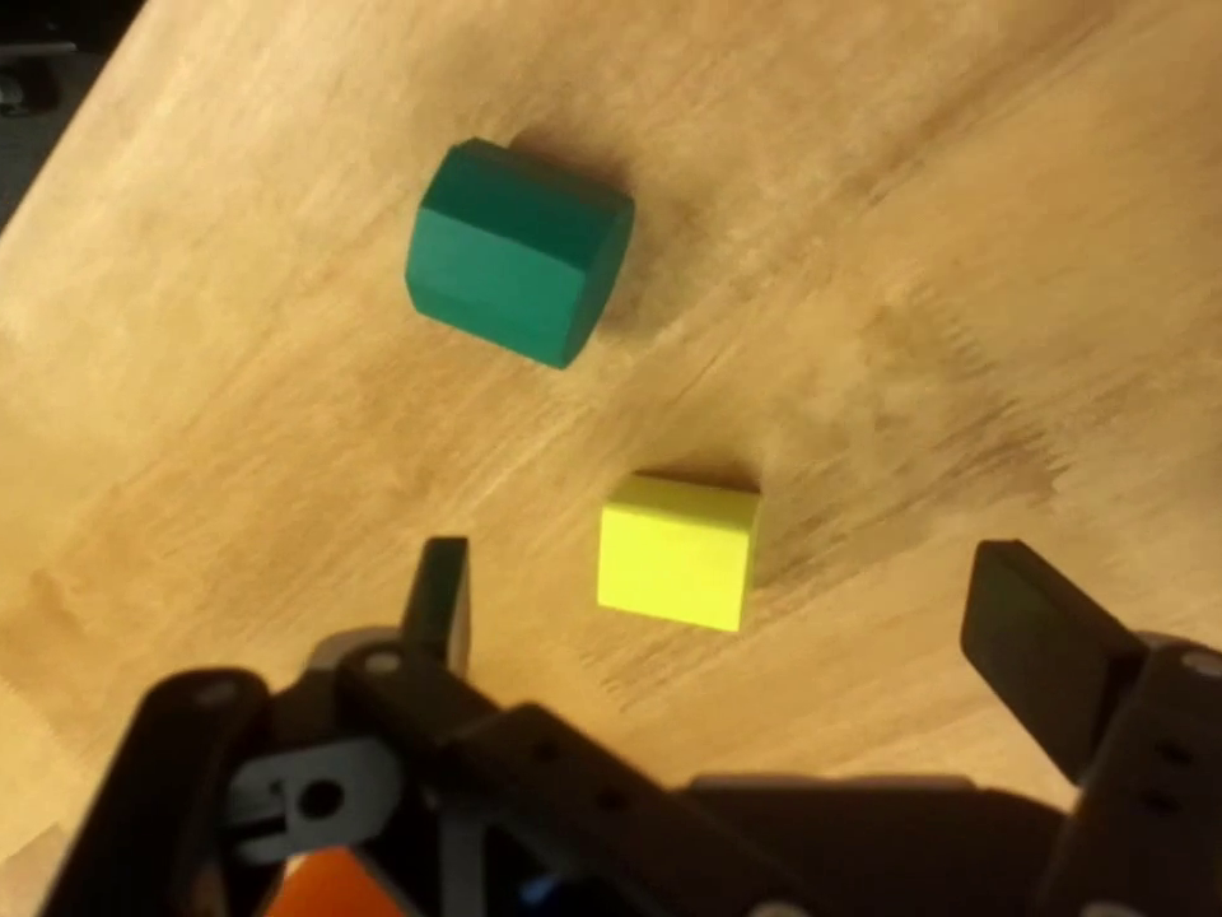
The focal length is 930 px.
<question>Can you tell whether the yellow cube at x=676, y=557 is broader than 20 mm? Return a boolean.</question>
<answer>true</answer>
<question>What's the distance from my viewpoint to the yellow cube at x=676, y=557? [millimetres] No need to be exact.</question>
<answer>213 mm</answer>
